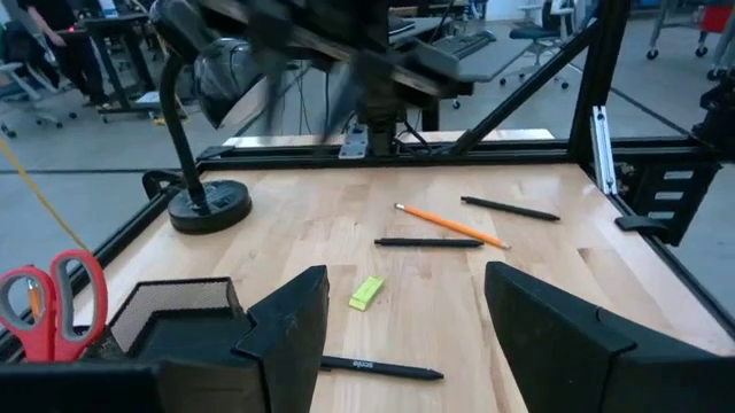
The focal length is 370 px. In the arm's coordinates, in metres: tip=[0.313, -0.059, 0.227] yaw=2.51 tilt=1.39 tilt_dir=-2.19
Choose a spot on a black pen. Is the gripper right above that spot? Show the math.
Black pen: pixel (394, 371)
Going straight down, the gripper lands: below the picture
Offset right in the picture ≈ 0.003 m
Offset up in the picture ≈ 0.137 m
Picture right, in the arm's axes = (cos(yaw), sin(yaw)) = (cos(2.51), sin(2.51)) = (-0.807, 0.590)
Picture up, in the arm's axes = (-sin(yaw), cos(yaw)) = (-0.590, -0.807)
Move = offset right * picture right + offset up * picture up = 0.003 * (-0.807, 0.590) + 0.137 * (-0.590, -0.807) = (-0.083, -0.109) m
Goal = tip + move = (0.313, -0.059) + (-0.083, -0.109) = (0.230, -0.168) m
Distance to move = sqrt((-0.083)^2 + (-0.109)^2) = 0.137 m
Lined up (within 0.02 m)? 0.137 >= 0.02, so no
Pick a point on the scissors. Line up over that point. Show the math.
Scissors: pixel (49, 339)
Going straight down, the gripper lands: below the picture
Offset right in the picture ≈ -0.259 m
Offset up in the picture ≈ 0.104 m
Picture right, in the arm's axes = (cos(yaw), sin(yaw)) = (cos(2.51), sin(2.51)) = (-0.807, 0.590)
Picture up, in the arm's axes = (-sin(yaw), cos(yaw)) = (-0.590, -0.807)
Move = offset right * picture right + offset up * picture up = -0.259 * (-0.807, 0.590) + 0.104 * (-0.590, -0.807) = (0.148, -0.237) m
Goal = tip + move = (0.313, -0.059) + (0.148, -0.237) = (0.461, -0.296) m
Distance to move = sqrt(0.148^2 + (-0.237)^2) = 0.279 m
Lined up to begin with (within 0.02 m)? 0.279 >= 0.02, so no
